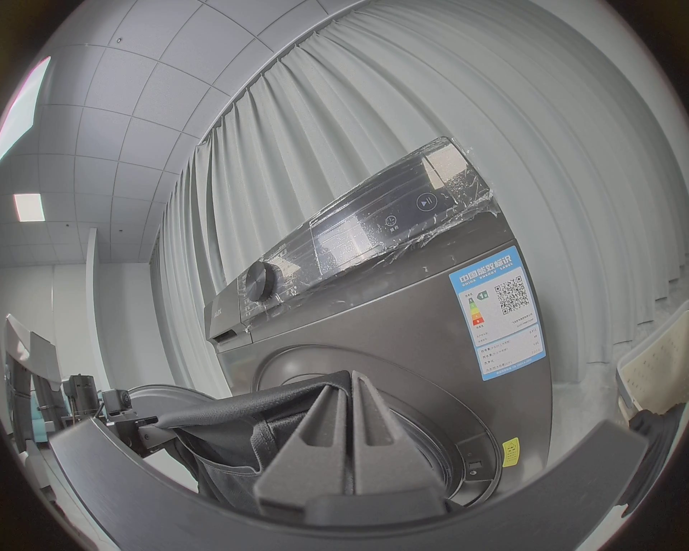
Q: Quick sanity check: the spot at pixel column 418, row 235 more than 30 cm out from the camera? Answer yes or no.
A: No.
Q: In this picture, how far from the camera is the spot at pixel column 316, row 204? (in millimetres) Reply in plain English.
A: In this image, the depth of the spot at pixel column 316, row 204 is roughly 857 mm.
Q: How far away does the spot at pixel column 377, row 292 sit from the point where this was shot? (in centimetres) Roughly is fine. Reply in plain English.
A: From where the picture was taken, the spot at pixel column 377, row 292 is about 19 cm away.
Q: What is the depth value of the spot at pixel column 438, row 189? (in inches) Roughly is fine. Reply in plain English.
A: The estimated depth of the spot at pixel column 438, row 189 from the camera is 6 in.
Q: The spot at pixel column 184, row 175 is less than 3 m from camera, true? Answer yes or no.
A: Yes.
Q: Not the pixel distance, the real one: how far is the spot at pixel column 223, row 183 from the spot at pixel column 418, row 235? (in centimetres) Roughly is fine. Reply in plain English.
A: The distance separating the spot at pixel column 223, row 183 and the spot at pixel column 418, row 235 is roughly 168 cm.
